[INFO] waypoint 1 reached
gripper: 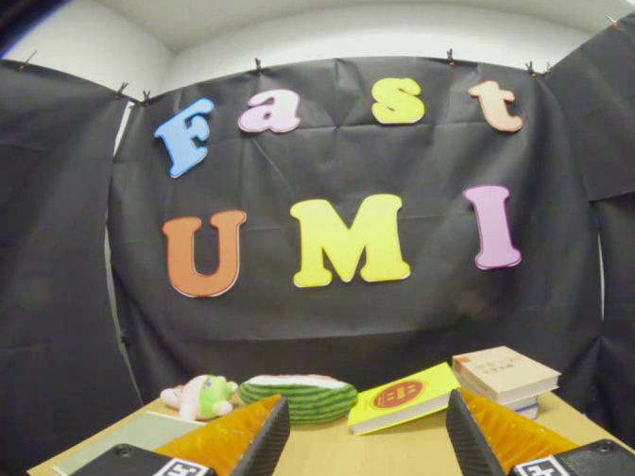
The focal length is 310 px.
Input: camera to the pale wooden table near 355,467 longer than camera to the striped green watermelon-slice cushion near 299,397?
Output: No.
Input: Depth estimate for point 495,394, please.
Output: 46.7 cm.
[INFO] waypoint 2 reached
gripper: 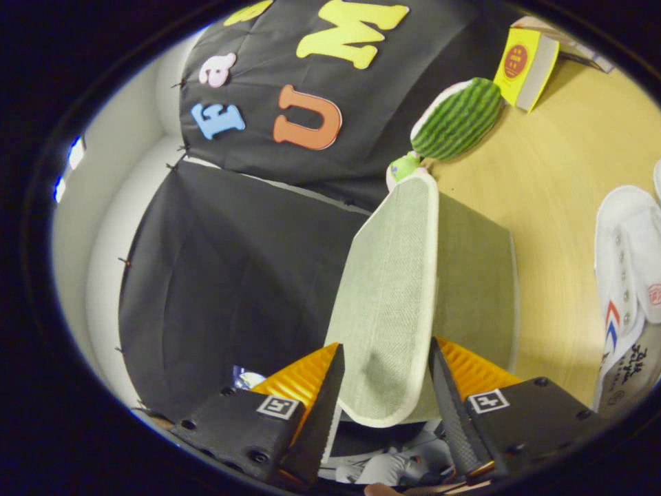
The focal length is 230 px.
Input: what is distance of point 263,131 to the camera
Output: 92.7 cm.
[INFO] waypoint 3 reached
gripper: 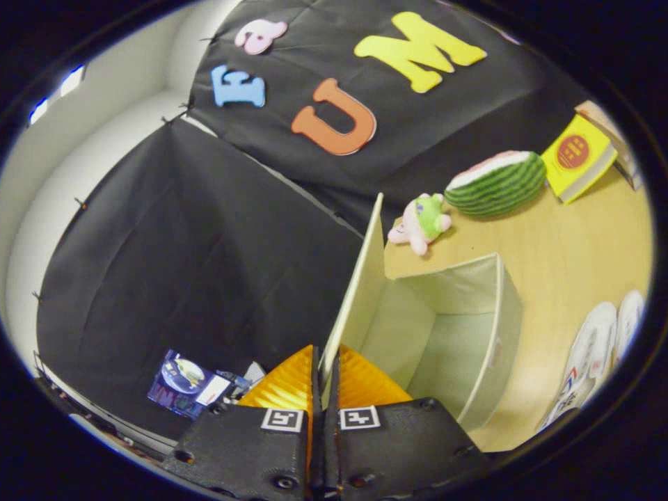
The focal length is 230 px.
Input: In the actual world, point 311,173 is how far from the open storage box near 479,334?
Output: 98.0 cm.
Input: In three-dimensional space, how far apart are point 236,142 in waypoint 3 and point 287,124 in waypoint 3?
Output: 33.4 cm.
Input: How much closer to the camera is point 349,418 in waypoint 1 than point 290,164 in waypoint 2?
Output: 48.5 cm.
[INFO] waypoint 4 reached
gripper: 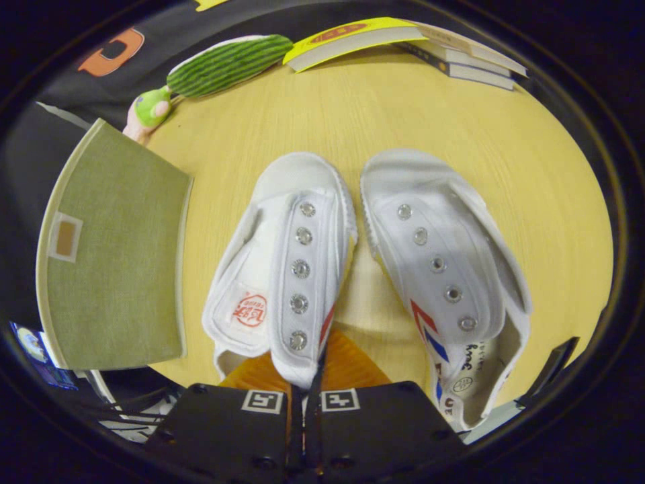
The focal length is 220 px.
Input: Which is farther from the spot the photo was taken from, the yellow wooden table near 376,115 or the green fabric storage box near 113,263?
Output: The yellow wooden table.
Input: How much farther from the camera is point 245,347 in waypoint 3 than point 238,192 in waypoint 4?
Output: 62.8 cm.
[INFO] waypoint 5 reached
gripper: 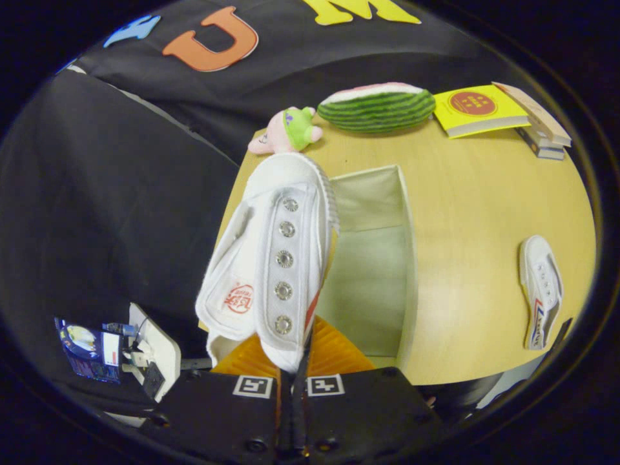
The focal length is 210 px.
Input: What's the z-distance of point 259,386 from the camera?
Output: 5.8 cm.
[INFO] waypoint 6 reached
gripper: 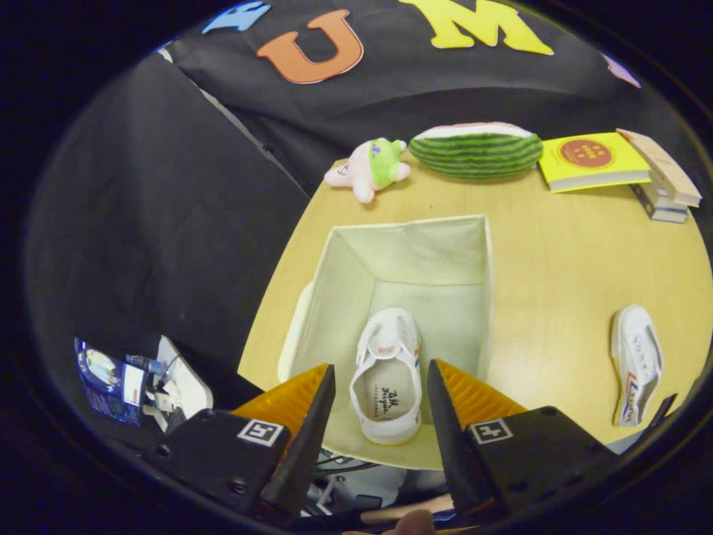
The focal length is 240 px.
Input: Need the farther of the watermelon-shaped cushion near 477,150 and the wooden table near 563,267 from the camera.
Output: The watermelon-shaped cushion.
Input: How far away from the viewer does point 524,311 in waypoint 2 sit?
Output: 17.2 cm.
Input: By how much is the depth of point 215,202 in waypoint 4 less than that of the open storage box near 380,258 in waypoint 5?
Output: 11.3 cm.
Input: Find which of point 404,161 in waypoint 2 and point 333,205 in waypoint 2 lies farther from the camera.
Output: Point 333,205 in waypoint 2.
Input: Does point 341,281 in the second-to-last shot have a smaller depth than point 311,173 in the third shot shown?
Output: Yes.
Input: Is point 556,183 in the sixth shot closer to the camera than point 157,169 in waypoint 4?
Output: No.
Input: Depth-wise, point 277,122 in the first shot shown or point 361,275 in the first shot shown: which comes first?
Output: Point 361,275 in the first shot shown.
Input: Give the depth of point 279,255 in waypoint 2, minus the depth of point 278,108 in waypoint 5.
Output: 35.9 cm.
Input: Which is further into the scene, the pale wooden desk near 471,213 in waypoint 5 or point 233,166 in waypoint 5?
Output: Point 233,166 in waypoint 5.
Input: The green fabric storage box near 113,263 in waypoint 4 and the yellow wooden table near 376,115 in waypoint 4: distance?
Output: 33.1 cm.
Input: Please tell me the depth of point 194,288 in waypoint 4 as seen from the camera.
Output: 21.6 cm.
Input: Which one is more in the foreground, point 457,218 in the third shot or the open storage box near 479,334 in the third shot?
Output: The open storage box near 479,334 in the third shot.
